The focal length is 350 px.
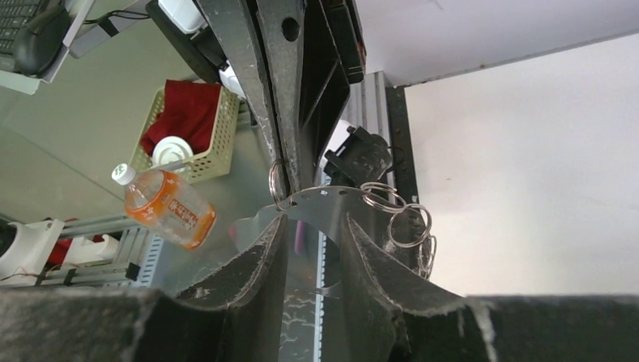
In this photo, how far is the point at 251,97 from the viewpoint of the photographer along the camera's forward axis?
0.161 m

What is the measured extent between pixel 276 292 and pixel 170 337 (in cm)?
7.1

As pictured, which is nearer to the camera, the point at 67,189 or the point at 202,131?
the point at 202,131

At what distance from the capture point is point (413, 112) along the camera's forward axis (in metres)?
0.660

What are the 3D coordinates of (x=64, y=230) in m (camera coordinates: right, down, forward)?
(-0.601, 0.116, 0.808)

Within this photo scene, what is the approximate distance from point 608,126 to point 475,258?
0.285 metres

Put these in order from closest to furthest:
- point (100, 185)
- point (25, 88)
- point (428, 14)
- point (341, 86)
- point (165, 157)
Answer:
point (341, 86)
point (25, 88)
point (428, 14)
point (165, 157)
point (100, 185)

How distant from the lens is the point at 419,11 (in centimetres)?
63.7

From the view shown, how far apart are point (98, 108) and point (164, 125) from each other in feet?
1.541

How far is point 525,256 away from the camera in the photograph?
0.458m

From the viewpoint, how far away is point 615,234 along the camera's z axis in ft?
1.427

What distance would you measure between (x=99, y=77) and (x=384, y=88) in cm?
80.2

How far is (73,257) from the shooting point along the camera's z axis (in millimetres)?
767

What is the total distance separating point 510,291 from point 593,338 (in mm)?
483

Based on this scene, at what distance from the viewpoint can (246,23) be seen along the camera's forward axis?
0.149 metres

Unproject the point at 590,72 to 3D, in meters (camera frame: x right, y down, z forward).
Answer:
(0.448, -0.179, 0.575)

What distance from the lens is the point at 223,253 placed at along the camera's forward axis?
625 mm

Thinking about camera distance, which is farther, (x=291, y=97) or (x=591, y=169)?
(x=591, y=169)

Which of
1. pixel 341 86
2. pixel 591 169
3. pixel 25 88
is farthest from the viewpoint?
pixel 591 169

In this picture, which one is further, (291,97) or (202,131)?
(202,131)

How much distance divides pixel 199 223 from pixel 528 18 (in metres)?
0.700

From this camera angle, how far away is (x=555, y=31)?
2.136ft

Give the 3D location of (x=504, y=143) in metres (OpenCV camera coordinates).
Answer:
(0.297, -0.060, 0.558)
